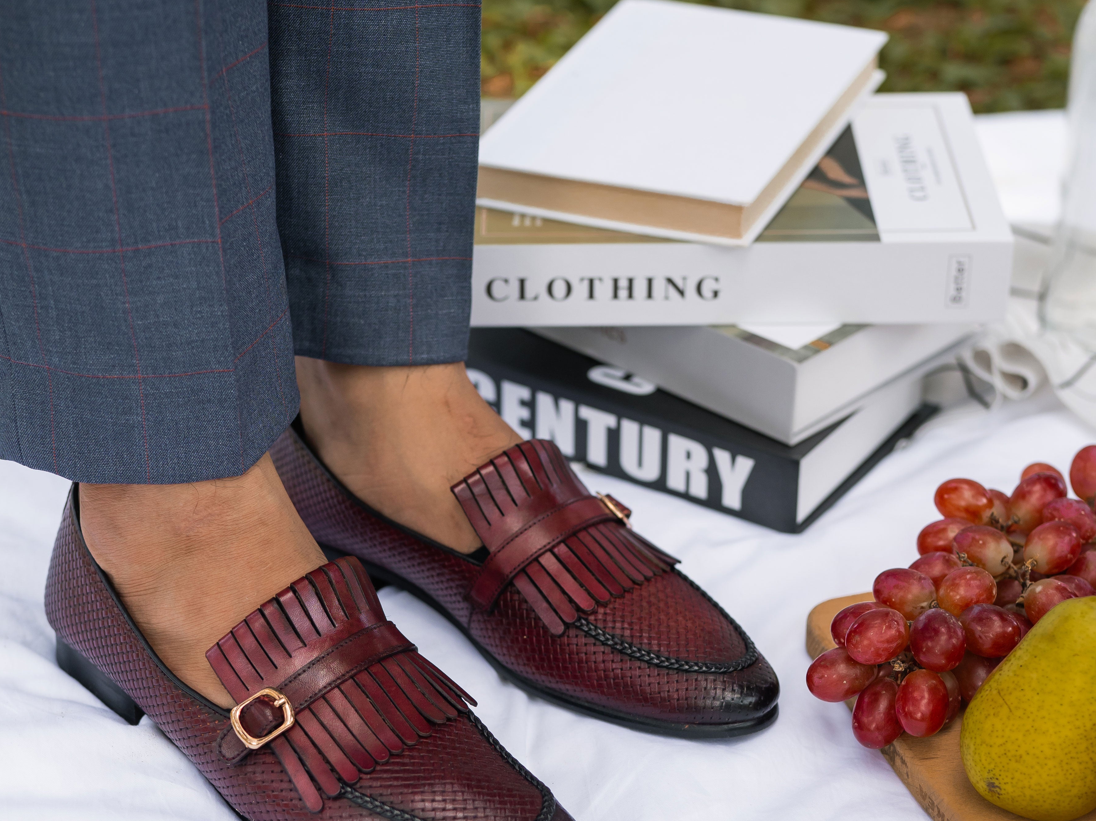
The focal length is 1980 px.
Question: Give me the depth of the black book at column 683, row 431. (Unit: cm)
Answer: 100.4 cm.

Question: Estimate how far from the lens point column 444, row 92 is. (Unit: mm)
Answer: Somewhere near 854 mm.

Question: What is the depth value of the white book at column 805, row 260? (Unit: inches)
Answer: It's 38.7 in away.

